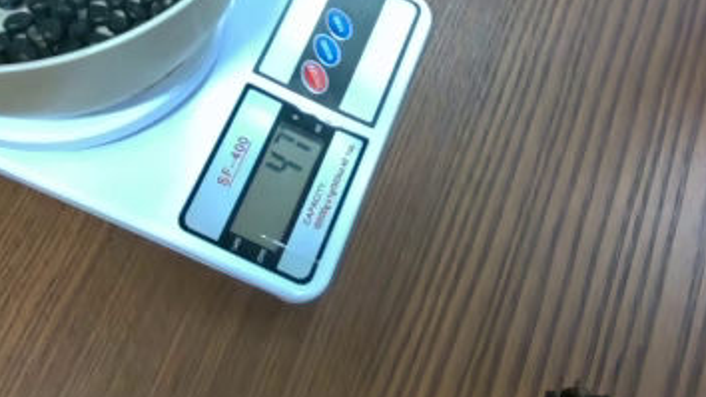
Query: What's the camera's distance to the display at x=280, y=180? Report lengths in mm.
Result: 258 mm
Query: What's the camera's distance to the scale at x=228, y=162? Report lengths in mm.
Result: 257 mm
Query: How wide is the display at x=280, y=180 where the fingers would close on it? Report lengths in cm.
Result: 2.0 cm
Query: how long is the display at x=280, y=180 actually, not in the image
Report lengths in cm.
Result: 5.1 cm
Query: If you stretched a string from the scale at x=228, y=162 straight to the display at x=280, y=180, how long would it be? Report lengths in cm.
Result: 2.2 cm
